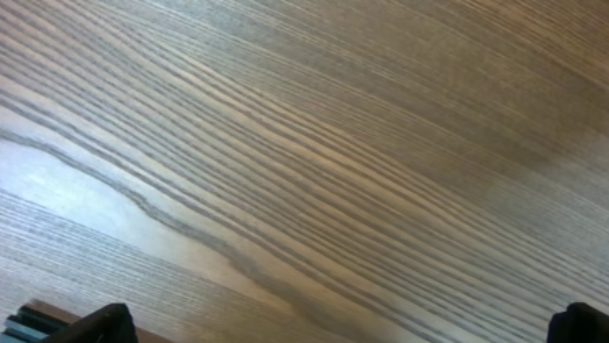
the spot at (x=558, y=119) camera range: 31.3 cm
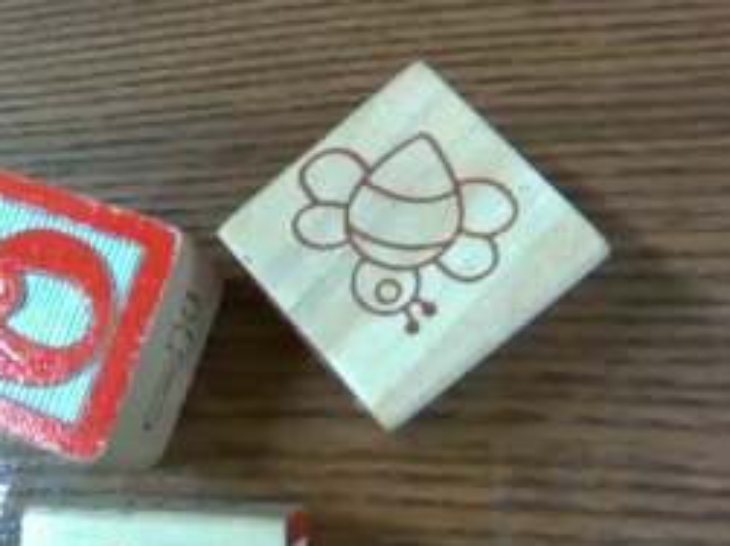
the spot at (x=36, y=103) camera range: 14.3 cm
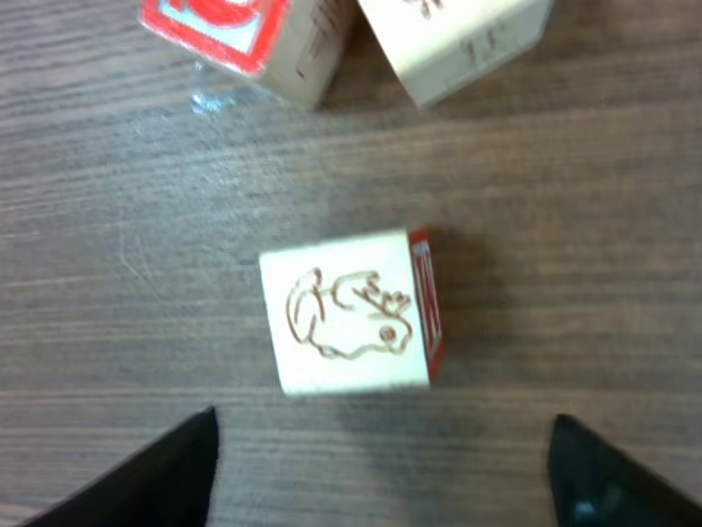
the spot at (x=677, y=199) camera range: 9.8 cm
